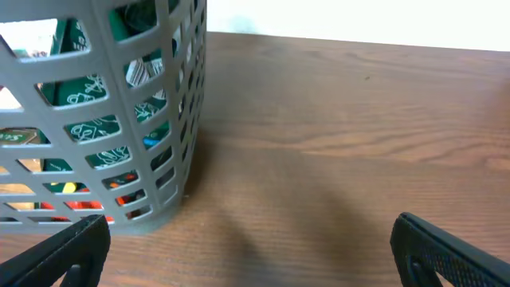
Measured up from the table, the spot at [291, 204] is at 0.0cm.
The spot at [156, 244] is 0.0cm above the table.
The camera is 22.9cm above the table.
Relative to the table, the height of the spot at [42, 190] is 9.6cm.
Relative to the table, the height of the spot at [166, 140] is 11.0cm.
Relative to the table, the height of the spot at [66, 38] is 17.7cm.
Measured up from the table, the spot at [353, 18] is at 4.4cm.
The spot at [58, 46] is 17.3cm above the table.
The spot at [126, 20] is 18.6cm above the table.
